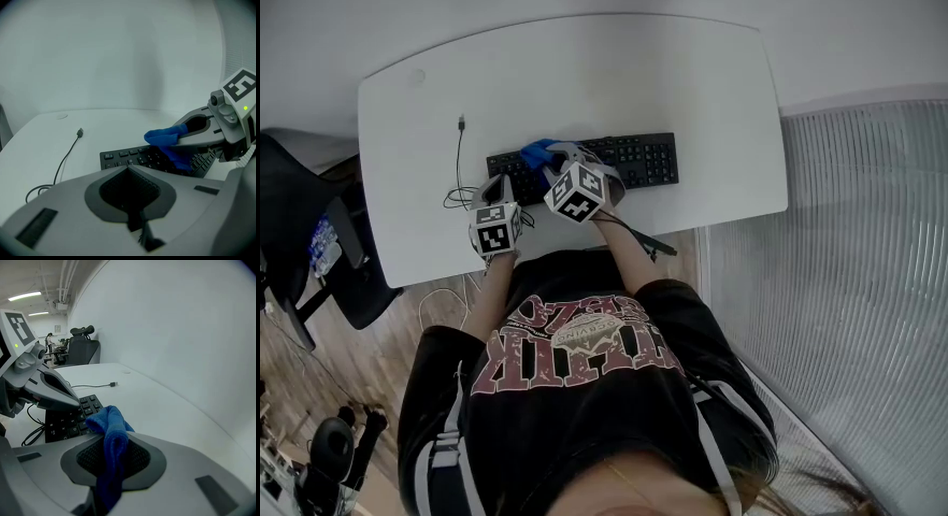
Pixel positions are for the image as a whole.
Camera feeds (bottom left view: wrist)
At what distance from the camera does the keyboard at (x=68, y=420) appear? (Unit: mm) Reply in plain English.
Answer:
The distance from the camera to the keyboard at (x=68, y=420) is 121 mm.
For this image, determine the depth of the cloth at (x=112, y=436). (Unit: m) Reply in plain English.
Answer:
The estimated depth of the cloth at (x=112, y=436) from the camera is 0.072 m.
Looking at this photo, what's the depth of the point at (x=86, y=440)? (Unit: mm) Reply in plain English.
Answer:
The camera sees the point at (x=86, y=440) at a depth of 67 mm.
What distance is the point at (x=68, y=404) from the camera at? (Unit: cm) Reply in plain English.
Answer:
The camera is separated from the point at (x=68, y=404) by 11.4 cm.
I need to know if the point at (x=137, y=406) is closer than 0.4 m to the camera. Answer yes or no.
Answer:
Yes.
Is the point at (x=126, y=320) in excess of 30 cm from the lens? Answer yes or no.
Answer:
Yes.
